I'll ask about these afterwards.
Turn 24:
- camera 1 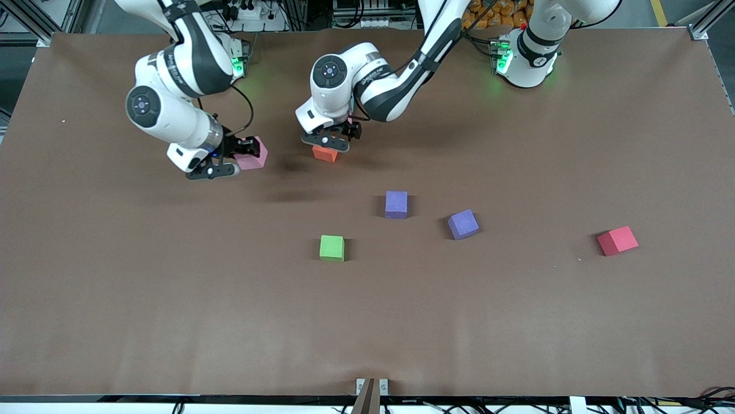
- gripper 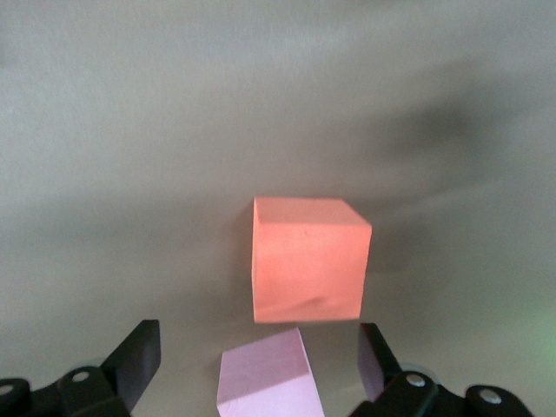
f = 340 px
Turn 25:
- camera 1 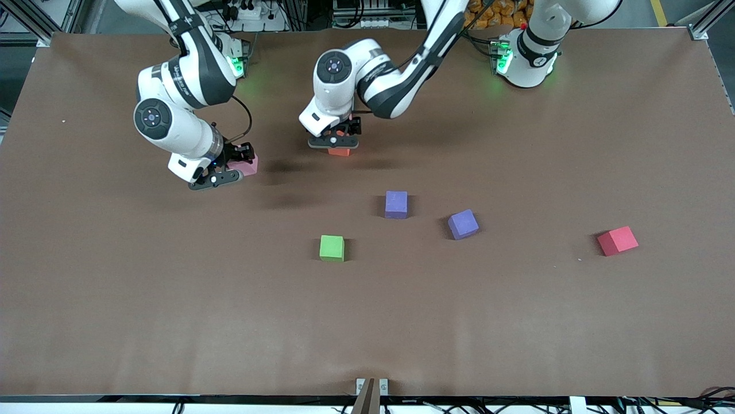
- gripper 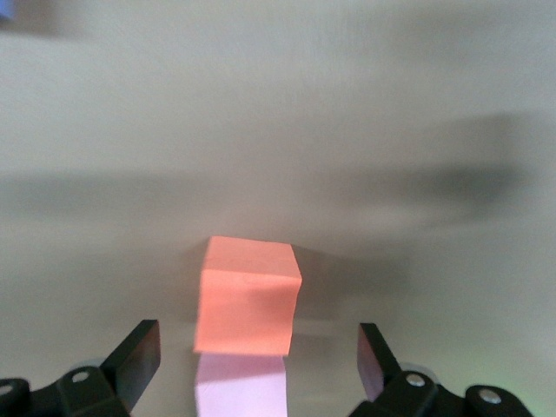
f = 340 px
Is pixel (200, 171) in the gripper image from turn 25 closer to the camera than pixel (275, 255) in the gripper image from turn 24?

no

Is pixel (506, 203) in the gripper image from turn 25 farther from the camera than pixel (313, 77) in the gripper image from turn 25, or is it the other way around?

pixel (506, 203) in the gripper image from turn 25

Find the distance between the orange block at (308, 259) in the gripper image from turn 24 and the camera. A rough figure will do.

7 inches

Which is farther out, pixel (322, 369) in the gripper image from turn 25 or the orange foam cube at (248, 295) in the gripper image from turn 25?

pixel (322, 369) in the gripper image from turn 25

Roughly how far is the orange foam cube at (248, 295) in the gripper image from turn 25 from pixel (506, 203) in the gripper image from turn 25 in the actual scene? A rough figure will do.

9 inches

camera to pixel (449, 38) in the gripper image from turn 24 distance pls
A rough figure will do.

8 inches

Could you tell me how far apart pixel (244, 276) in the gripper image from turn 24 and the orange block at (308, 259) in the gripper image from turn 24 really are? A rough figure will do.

3 inches

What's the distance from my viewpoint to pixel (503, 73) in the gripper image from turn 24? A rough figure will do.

9 inches

